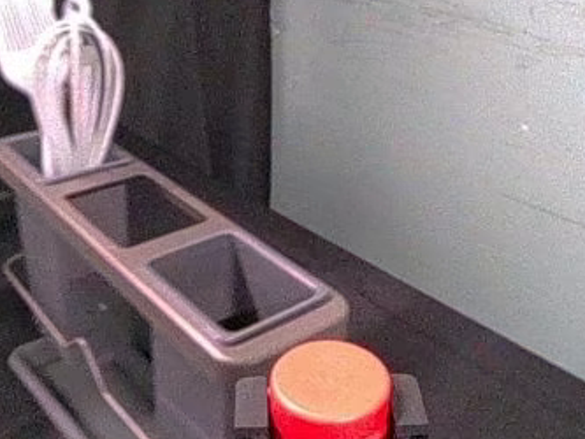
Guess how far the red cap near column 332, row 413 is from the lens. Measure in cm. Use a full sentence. The z-distance from the camera to the red cap near column 332, row 413 is 13.4 cm.
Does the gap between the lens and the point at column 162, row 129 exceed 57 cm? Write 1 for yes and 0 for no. 1
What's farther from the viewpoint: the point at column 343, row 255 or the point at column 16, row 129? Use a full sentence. Of the point at column 343, row 255 and the point at column 16, row 129, the one sitting further away is the point at column 16, row 129.
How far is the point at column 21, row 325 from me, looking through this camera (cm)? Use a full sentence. The distance from the camera to the point at column 21, row 325 comes out to 49.9 cm.
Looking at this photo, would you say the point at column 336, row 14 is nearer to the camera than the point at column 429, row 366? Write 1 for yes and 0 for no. 0
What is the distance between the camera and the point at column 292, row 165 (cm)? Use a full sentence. Looking through the camera, the point at column 292, row 165 is about 108.3 cm away.
